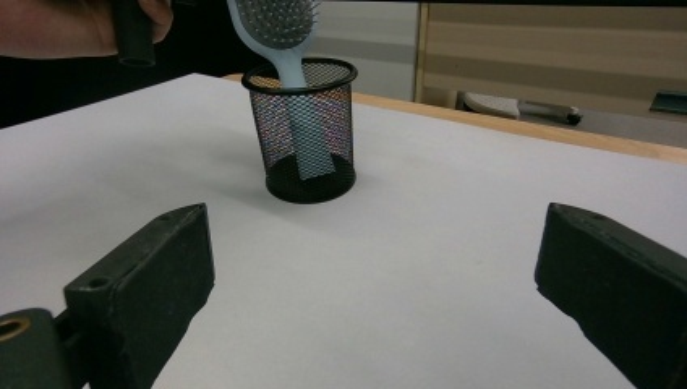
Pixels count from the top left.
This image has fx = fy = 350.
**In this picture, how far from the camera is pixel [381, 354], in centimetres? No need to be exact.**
About 18 centimetres

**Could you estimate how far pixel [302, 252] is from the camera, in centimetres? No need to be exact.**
About 25 centimetres

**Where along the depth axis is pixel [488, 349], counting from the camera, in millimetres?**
About 182 millimetres

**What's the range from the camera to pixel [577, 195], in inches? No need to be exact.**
About 12 inches

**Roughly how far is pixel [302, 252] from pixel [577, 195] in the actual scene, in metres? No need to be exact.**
About 0.23 metres

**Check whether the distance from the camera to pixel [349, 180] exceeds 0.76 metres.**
No

